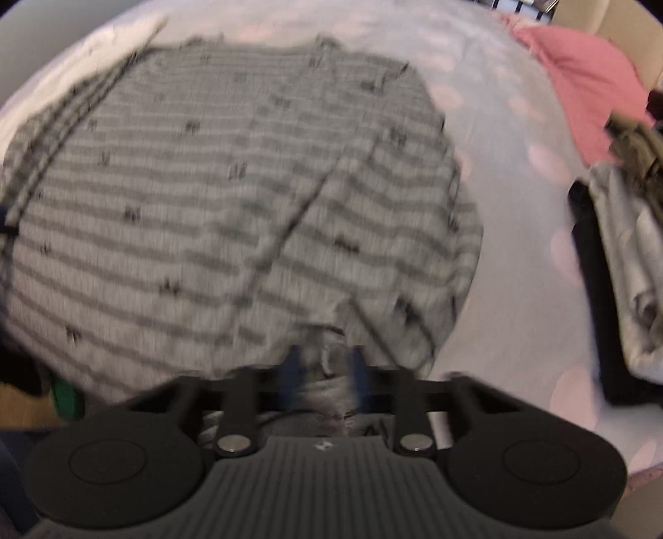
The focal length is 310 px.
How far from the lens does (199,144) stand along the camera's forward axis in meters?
0.277

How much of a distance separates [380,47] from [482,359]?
494 millimetres

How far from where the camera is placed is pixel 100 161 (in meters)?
0.266

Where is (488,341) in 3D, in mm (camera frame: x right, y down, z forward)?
(122, 46, 210)

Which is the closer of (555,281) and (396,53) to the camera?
(555,281)

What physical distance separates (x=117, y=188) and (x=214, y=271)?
0.157m

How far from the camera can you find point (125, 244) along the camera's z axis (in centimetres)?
22.6

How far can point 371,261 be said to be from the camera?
0.226m

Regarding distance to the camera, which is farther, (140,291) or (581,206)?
(581,206)

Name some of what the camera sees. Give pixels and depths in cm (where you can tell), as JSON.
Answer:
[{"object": "sweater", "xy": [232, 187], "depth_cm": 25.1}, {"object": "pink pillow", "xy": [580, 79]}]

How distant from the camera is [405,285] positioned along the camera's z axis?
0.204 m

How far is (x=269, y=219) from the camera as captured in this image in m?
0.238

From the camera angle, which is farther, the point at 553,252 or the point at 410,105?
the point at 410,105

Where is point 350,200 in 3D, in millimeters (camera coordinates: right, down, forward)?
(20, -65, 251)

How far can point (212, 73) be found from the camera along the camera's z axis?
0.344 m

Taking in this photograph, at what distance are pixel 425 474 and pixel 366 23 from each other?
0.713 meters

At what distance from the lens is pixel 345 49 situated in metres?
0.371

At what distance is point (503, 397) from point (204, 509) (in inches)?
3.01
